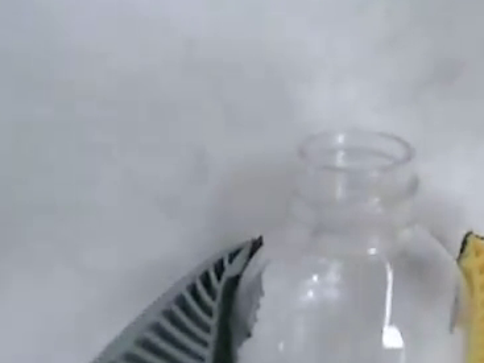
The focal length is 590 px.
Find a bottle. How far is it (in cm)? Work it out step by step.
Location: (350, 302)
Edge pixels: (236, 303), (464, 311)
Span in the image = sqrt((464 - 236)**2 + (311 - 303)**2) = 228 px
Physical span ~ 4.0 cm
Depth = focal length * physical span / span in the image = 590 * 4.0 / 228 = 10.4 cm
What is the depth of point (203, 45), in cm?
12.0
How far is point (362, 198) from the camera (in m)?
0.114
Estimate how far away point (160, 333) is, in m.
0.096
